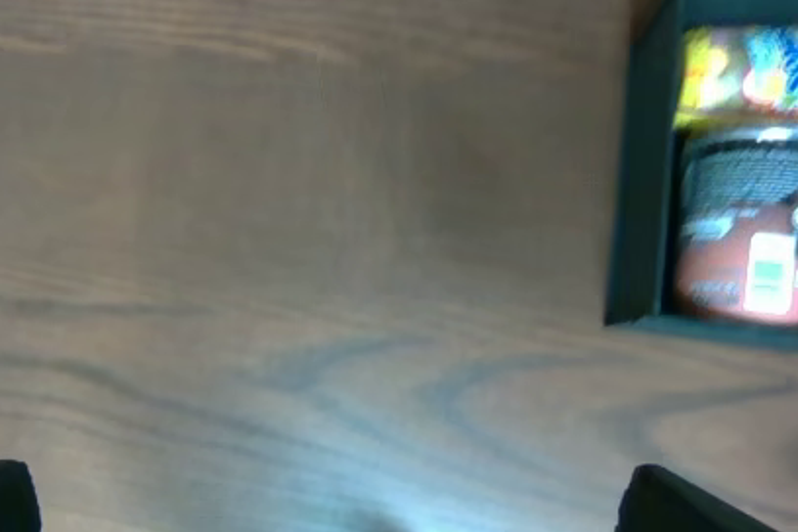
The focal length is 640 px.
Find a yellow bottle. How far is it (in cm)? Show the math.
Location: (797, 75)
Edges: (780, 28), (780, 118)
Size in pixels = 118 − 28 = 90 px
Physical size ≈ 4.8 cm
Distance from the camera = focal length × physical size / size in pixels = 640 × 4.8 / 90 = 34.1 cm
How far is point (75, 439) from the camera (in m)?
0.433
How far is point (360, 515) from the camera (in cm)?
39.2
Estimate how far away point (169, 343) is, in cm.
43.1
